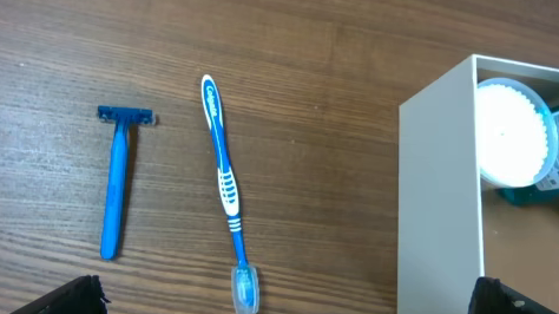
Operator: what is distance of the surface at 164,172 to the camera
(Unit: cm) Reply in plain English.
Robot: 30cm or so.
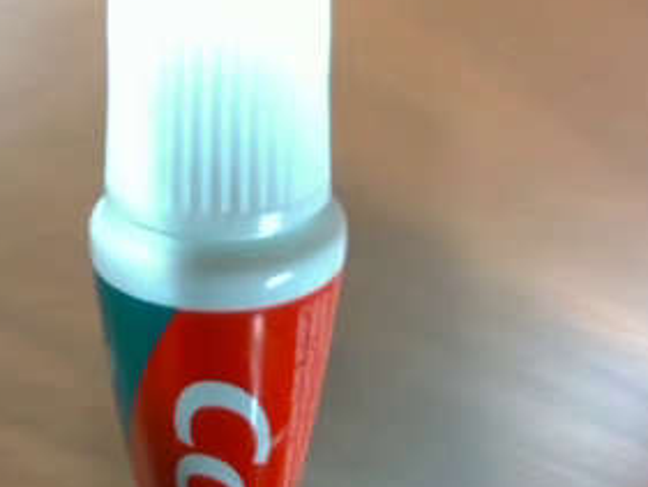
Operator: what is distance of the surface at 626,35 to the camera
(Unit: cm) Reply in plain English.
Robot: 21cm or so.
